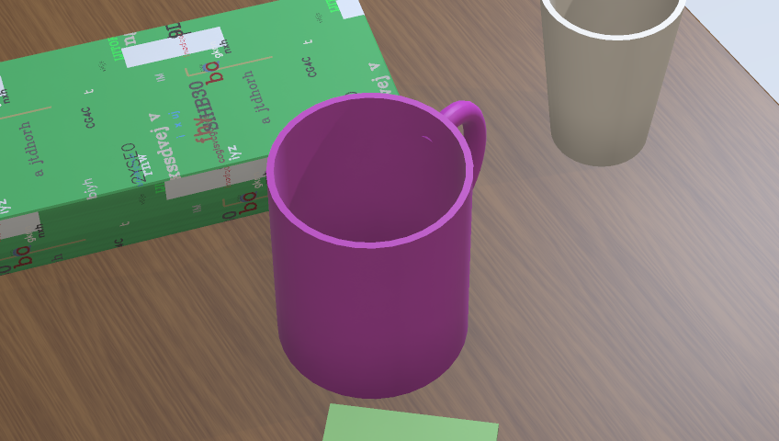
The mug seen at column 374, row 194 lies at roughly 96.5 cm from the camera.
The distance between the camera and the cup seen at column 605, row 73 comes out to 96.9 cm.
The z-distance from the camera to the spot at pixel column 316, row 64 is 101.8 cm.
